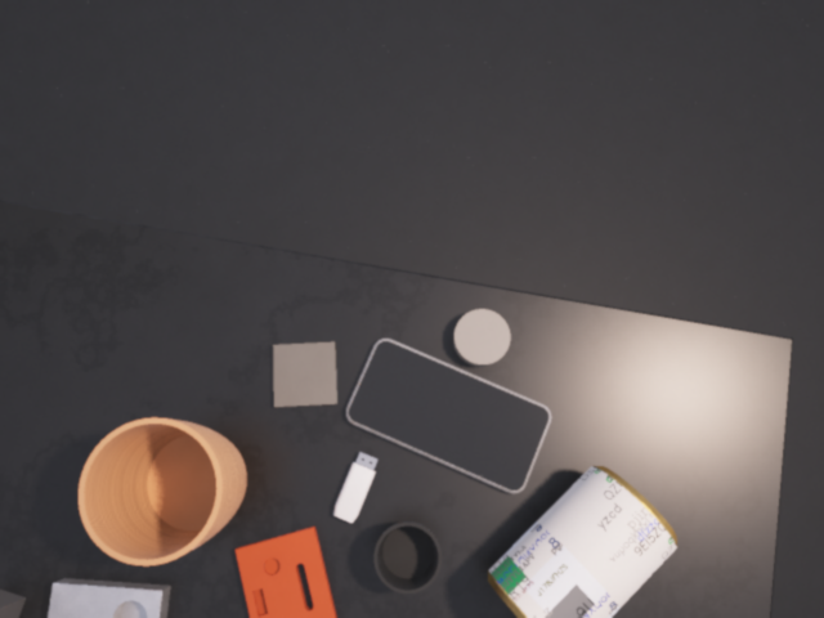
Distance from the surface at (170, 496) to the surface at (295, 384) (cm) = 12 cm
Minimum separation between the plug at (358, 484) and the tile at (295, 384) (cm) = 4 cm
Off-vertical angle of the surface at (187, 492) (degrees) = 90°
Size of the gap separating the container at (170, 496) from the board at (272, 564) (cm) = 2 cm
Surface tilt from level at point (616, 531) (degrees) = 11°
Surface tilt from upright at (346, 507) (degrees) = 88°
